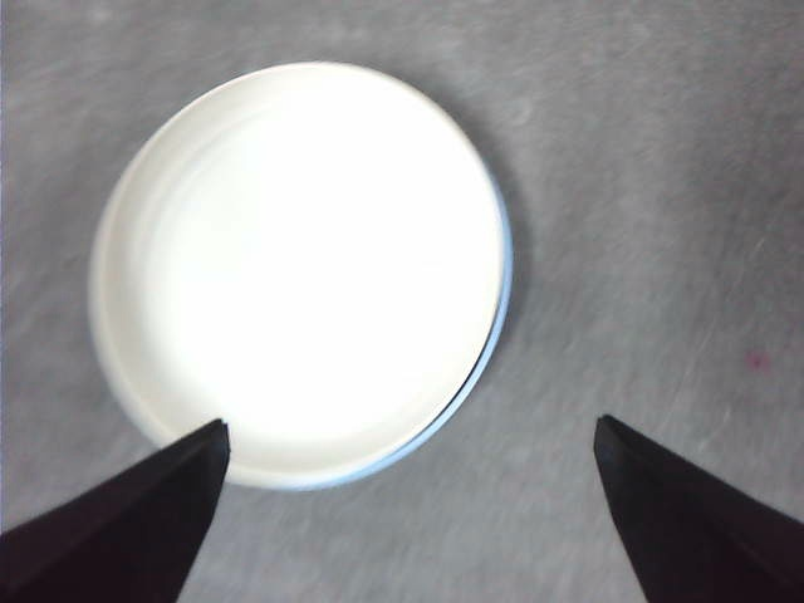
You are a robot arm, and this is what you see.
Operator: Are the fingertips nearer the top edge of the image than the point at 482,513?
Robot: Yes.
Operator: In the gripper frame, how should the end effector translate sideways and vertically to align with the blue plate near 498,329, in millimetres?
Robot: 39mm right; 36mm down.
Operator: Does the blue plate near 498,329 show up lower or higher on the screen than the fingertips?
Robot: Higher.
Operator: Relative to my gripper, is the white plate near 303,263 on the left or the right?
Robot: Left.
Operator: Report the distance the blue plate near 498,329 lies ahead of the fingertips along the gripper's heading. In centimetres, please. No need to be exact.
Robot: Around 14cm.
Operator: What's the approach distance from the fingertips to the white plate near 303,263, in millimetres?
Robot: Around 194mm.
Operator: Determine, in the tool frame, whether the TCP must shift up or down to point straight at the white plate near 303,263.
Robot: Down.
